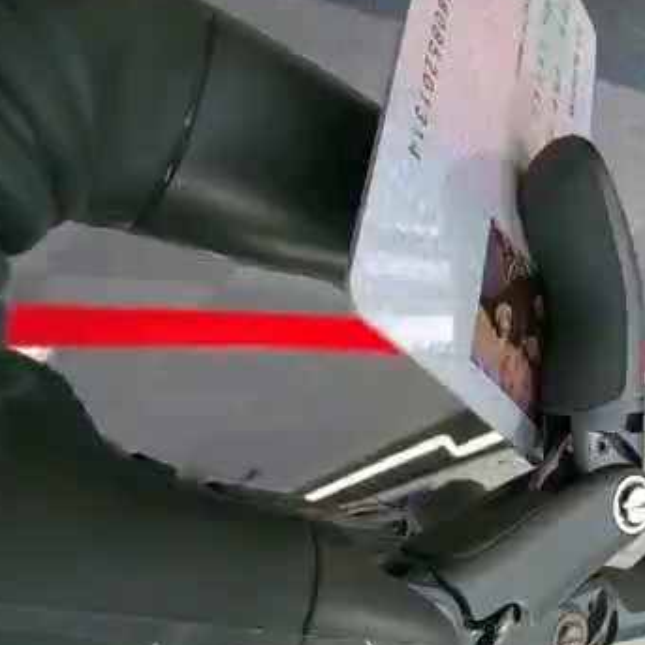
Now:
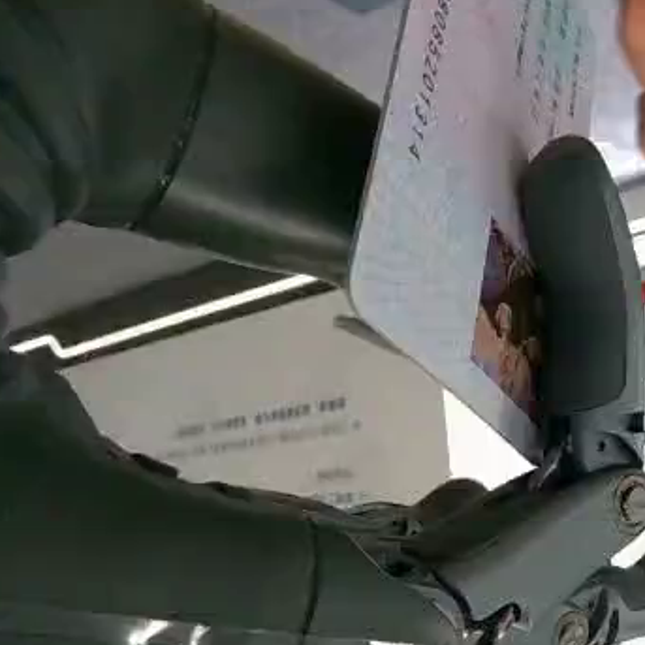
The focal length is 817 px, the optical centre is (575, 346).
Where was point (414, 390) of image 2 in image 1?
out of view
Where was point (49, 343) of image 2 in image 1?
[446, 442]
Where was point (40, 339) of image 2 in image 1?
[438, 438]
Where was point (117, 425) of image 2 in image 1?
hidden
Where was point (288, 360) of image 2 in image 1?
out of view
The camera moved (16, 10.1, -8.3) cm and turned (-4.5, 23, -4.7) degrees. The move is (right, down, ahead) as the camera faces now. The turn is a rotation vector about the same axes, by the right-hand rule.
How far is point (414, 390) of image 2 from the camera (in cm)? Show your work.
In image 1: out of view, so can't triangulate
Depth ~ 342.1 cm
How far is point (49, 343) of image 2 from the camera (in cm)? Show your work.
In image 1: (446, 442)
Lens distortion: small
With the camera's turn undone = (446, 442) rotated by (4.5, -23, 4.7) degrees = (61, 359)
Disparity in y = 359 - 343 = 16 px
Pixels from centre = 359 - 346 = 13 px
Depth = (focal length * move down - pixels from centre * move ahead) / disparity = (817 * 10.1 - 13 * (-8.3)) / 16 = (8251.7 - (-107.9)) / 16 = 8359.6 / 16 = 522.5 cm
